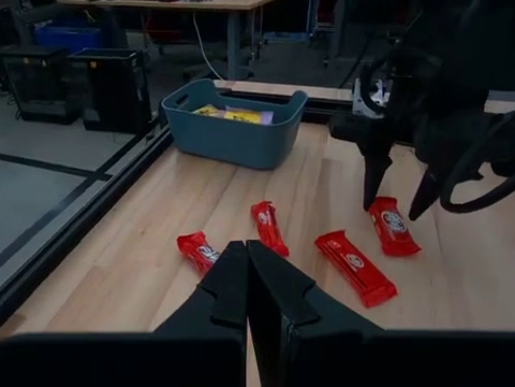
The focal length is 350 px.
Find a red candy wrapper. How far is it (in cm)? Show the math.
Position in the image: (376, 289)
Edge pixels: (330, 233), (384, 302)
Apparent size = sqrt((384 - 330)**2 + (302 - 233)**2) = 88 px
Physical size ~ 8.6 cm
Distance = focal length * physical size / apparent size = 350 * 8.6 / 88 = 34.2 cm
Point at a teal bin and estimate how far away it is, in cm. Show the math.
Position in the image: (252, 145)
Edge pixels: (166, 116), (297, 132)
Apparent size = sqrt((297 - 166)**2 + (132 - 116)**2) = 132 px
Physical size ~ 19.5 cm
Distance = focal length * physical size / apparent size = 350 * 19.5 / 132 = 51.7 cm
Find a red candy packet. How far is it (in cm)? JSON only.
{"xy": [400, 246], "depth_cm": 36.3}
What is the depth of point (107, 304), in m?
0.335
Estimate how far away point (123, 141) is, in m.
2.420
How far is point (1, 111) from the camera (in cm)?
296.5
